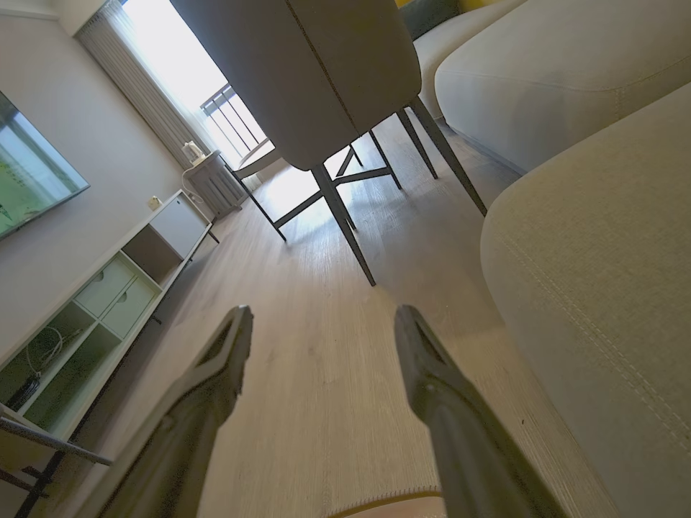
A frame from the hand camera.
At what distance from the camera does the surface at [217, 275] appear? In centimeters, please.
214.2
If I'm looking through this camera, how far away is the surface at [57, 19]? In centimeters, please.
294.1
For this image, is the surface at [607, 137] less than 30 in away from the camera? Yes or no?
yes
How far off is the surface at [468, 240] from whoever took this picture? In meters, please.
1.007
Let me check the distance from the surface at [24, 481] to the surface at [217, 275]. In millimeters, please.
1262
